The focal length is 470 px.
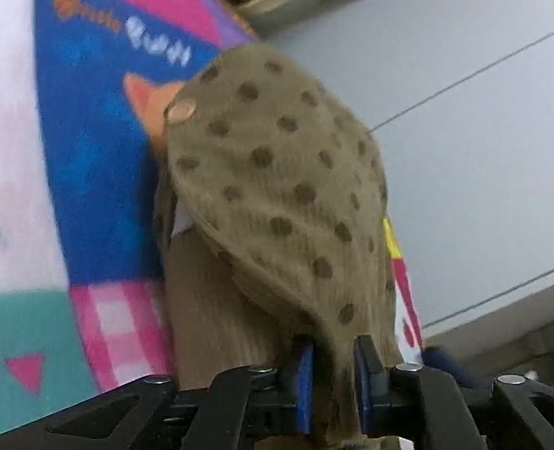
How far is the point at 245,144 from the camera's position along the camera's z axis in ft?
0.612

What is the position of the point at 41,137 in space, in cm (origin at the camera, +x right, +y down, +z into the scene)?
(-10.2, -3.7, 18.3)

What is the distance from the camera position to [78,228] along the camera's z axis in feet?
0.596

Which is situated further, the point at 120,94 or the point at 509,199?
the point at 509,199

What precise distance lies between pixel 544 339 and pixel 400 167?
61.8 cm

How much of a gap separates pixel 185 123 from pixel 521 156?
2.045 feet

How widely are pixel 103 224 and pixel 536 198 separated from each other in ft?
2.063

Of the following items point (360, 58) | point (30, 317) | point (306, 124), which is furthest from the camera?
point (360, 58)

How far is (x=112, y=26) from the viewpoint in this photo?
0.842ft

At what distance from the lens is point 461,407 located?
7.8 centimetres

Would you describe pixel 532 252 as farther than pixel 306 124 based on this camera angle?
Yes

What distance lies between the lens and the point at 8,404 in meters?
0.123

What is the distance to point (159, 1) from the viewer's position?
31.5cm

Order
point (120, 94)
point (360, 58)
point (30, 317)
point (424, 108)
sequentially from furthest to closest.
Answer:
point (360, 58) → point (424, 108) → point (120, 94) → point (30, 317)

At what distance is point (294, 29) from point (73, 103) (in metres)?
0.936

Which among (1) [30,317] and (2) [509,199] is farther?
(2) [509,199]

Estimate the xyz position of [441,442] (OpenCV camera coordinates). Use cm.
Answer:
(2.5, 3.5, 6.6)

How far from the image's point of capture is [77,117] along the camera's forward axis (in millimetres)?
206

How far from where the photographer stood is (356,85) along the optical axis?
2.917 ft

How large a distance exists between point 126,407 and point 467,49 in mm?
847

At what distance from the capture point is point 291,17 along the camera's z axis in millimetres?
1060

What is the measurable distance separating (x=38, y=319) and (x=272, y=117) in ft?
0.399

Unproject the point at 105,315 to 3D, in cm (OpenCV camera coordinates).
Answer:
(-6.8, 3.5, 17.4)
